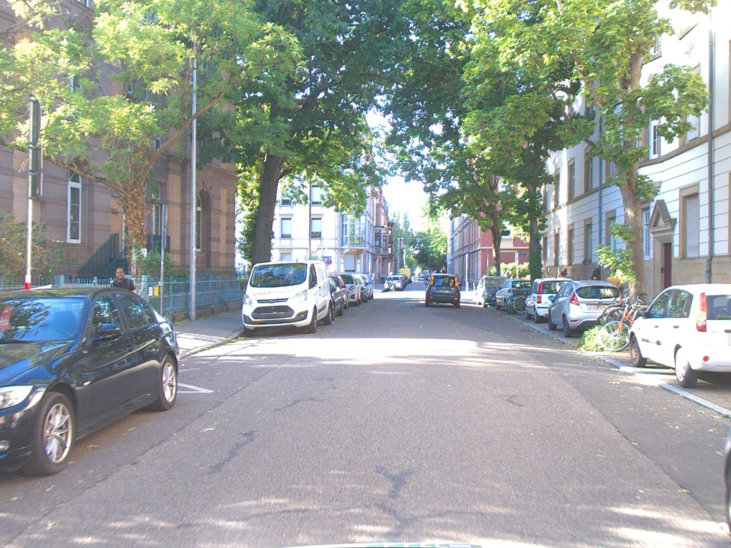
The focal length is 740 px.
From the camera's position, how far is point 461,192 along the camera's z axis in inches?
1724

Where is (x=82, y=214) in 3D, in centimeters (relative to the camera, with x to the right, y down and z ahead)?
(-1119, -224, 2943)

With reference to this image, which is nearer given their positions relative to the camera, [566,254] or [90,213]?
[90,213]

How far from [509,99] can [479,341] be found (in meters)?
5.44

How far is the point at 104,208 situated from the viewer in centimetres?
3004

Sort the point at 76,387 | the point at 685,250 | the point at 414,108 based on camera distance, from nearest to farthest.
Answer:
1. the point at 76,387
2. the point at 685,250
3. the point at 414,108

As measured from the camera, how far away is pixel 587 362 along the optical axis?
45.0ft

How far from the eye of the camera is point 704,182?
1984cm

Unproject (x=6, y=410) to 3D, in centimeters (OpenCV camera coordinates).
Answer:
(-257, 93, 535)

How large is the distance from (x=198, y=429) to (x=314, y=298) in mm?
12699

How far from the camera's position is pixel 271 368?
12412 millimetres

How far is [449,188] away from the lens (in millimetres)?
47892

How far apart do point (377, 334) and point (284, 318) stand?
8.66ft

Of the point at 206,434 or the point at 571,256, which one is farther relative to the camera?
the point at 571,256

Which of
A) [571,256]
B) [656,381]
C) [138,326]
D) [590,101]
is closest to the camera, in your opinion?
[138,326]

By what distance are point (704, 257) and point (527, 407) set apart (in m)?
13.5

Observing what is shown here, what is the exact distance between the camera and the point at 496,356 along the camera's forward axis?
13.9m

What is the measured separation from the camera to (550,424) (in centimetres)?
763

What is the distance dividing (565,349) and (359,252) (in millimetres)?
60209

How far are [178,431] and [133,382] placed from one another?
2.09 feet

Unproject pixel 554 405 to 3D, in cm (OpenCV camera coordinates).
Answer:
(223, 148, 866)

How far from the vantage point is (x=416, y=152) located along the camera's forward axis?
46.6 m

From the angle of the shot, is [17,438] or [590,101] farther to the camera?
[590,101]
